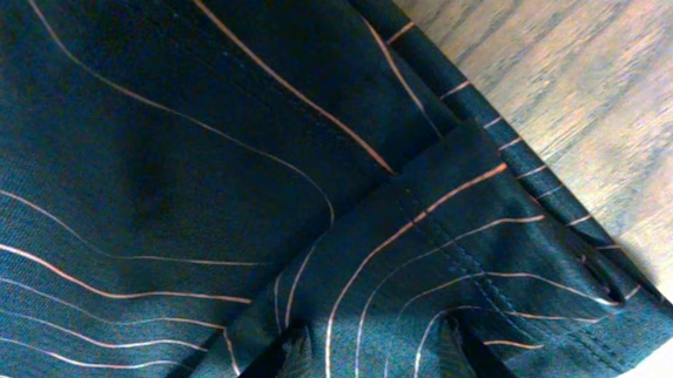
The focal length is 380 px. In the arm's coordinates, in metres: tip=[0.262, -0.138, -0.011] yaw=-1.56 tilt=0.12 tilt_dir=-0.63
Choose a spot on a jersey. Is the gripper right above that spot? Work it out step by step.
Jersey: at (388, 270)
Going straight down, the gripper lands at: (370, 334)
Offset right in the image ~ 0.004 m
Offset up in the image ~ 0.020 m
Image right, in the arm's axes = (cos(yaw), sin(yaw)) = (cos(-1.56), sin(-1.56)) = (0.011, -1.000)
Image up, in the arm's axes = (-sin(yaw), cos(yaw)) = (1.000, 0.011)
Move = offset right * image right + offset up * image up = 0.004 * (0.011, -1.000) + 0.020 * (1.000, 0.011) = (0.020, -0.004) m
New position = tip + move = (0.262, -0.138) + (0.020, -0.004) = (0.282, -0.142) m
Distance to move = sqrt(0.020**2 + (-0.004)**2) = 0.02040 m
Lined up (within 0.02 m)? 0.02040 >= 0.02, so no
